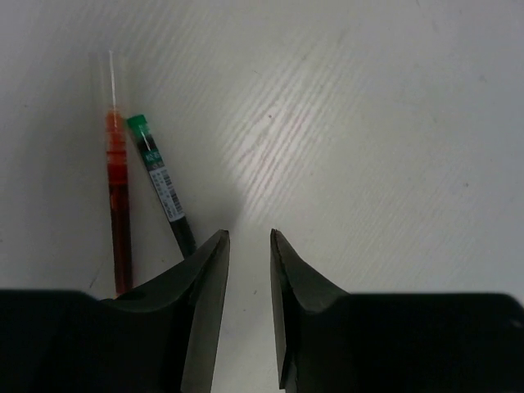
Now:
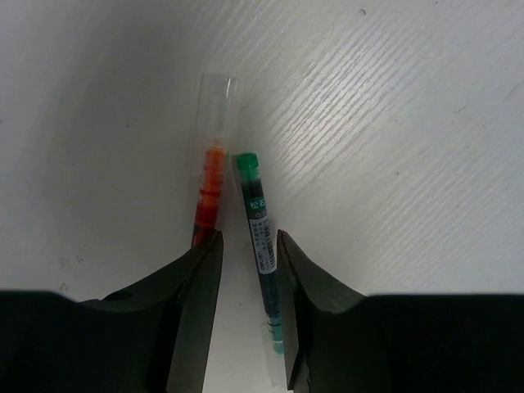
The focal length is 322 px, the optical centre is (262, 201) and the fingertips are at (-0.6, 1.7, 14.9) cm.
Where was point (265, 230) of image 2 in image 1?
[165, 179]
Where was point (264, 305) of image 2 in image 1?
[180, 251]
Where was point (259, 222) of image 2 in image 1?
[157, 172]
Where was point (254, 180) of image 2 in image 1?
[145, 136]
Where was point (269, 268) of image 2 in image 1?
[176, 214]
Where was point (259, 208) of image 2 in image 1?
[155, 159]
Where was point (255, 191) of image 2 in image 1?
[148, 145]
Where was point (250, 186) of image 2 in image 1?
[143, 141]
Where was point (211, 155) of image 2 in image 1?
[110, 119]
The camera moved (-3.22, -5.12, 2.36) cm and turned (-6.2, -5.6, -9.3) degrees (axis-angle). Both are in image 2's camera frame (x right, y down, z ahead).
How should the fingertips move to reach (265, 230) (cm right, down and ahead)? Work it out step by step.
Same point in image 1: (165, 179)
Lens distortion: small
Corrected for the turn = (165, 179) rotated by (6.2, 5.6, 9.3) degrees = (205, 132)
Disparity in y = 132 - 230 = -98 px
Pixels from centre = 132 - 201 = -69 px
Depth = (focal length * move down - pixels from centre * move ahead) / disparity = (322 * (-5.12) - (-69) * 2.36) / (-98) = (-1648.64 - (-162.84)) / (-98) = -1485.8 / (-98) = 15.2 cm
Right of the camera = (x - centre x) * depth / focal length = (265 - 262) * 15.2 / 322 = 0.1 cm
Down from the camera = (y - centre y) * depth / focal length = (230 - 201) * 15.2 / 322 = 1.4 cm
From the fingertips = (right, down, depth) - fingertips = (0.1, 1.4, 15.2) - (-0.6, 1.7, 14.9) = (0.7, -0.3, 0.3) cm
Between the fingers? yes
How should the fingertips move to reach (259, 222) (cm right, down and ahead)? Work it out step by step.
Same point in image 1: (157, 172)
Lens distortion: small
Corrected for the turn = (157, 172) rotated by (6.2, 5.6, 9.3) degrees = (198, 124)
Disparity in y = 124 - 222 = -98 px
Pixels from centre = 124 - 201 = -77 px
Depth = (focal length * move down - pixels from centre * move ahead) / disparity = (322 * (-5.12) - (-77) * 2.36) / (-98) = (-1648.64 - (-181.72)) / (-98) = -1466.92 / (-98) = 15.0 cm
Right of the camera = (x - centre x) * depth / focal length = (259 - 262) * 15.0 / 322 = -0.1 cm
Down from the camera = (y - centre y) * depth / focal length = (222 - 201) * 15.0 / 322 = 1.0 cm
From the fingertips = (right, down, depth) - fingertips = (-0.1, 1.0, 15.0) - (-0.6, 1.7, 14.9) = (0.5, -0.7, 0.1) cm
Between the fingers? maybe
